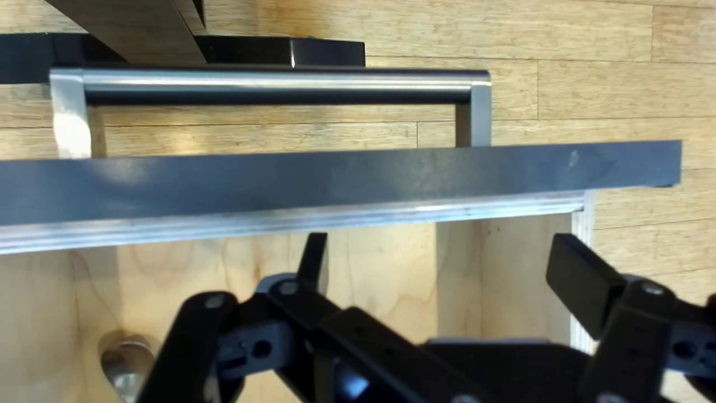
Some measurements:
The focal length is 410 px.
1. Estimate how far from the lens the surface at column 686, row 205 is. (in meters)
Depth: 1.059 meters.
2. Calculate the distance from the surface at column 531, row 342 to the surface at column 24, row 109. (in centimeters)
My estimate is 89.6 centimeters.
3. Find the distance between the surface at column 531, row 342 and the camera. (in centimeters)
That's 9.7 centimeters.
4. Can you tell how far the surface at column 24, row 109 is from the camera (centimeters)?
71.2 centimeters, roughly.
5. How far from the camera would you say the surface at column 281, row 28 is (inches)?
Close to 32.0 inches.
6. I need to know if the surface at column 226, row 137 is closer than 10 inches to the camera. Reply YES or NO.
NO.
